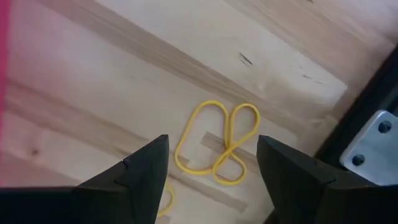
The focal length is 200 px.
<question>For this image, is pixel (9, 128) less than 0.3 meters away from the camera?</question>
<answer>Yes</answer>
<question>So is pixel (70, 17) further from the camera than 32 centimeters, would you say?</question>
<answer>No</answer>
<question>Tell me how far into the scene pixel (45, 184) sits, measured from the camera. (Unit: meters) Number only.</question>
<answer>0.164</answer>
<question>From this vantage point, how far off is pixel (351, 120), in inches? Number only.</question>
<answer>6.5</answer>
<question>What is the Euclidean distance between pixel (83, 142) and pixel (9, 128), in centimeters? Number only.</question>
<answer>5.2</answer>
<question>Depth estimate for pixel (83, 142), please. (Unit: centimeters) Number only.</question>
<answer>15.7</answer>
